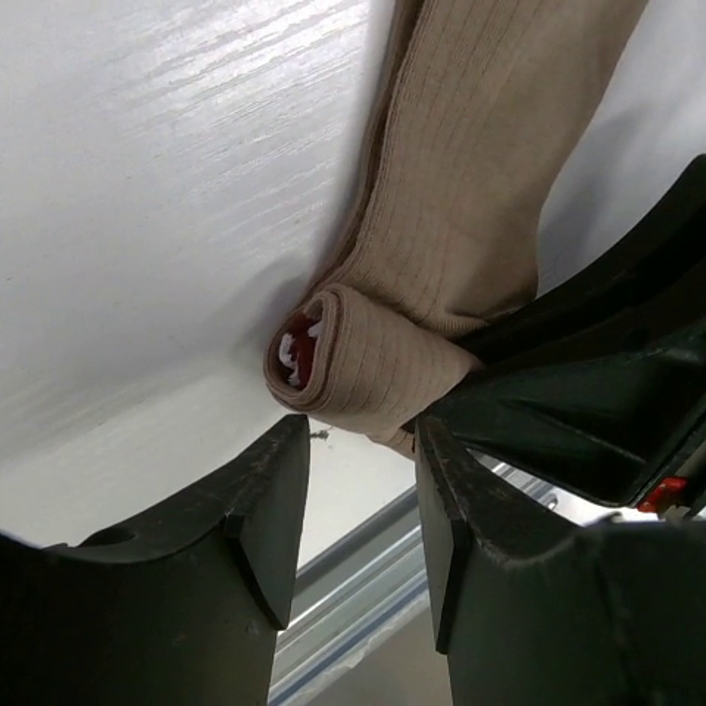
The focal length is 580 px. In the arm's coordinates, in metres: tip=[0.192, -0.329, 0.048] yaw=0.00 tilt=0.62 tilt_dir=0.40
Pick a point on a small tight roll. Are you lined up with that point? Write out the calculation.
Small tight roll: pixel (350, 361)
Where the gripper would land if it went straight down: (331, 391)
Error right in the picture ≈ 0.007 m
Error up in the picture ≈ 0.007 m
Picture right, in the arm's axes = (cos(yaw), sin(yaw)) = (cos(0.00), sin(0.00)) = (1.000, 0.000)
Picture up, in the arm's axes = (-sin(yaw), cos(yaw)) = (0.000, 1.000)
Move = error right × picture right + error up × picture up = 0.007 × (1.000, 0.000) + 0.007 × (0.000, 1.000) = (0.007, 0.007) m
Goal = tip + move = (0.192, -0.329) + (0.007, 0.007) = (0.199, -0.322) m
Length of the move = √(0.007² + 0.007²) = 0.010 m
Lined up (within 0.02 m)? 0.010 < 0.02, so yes
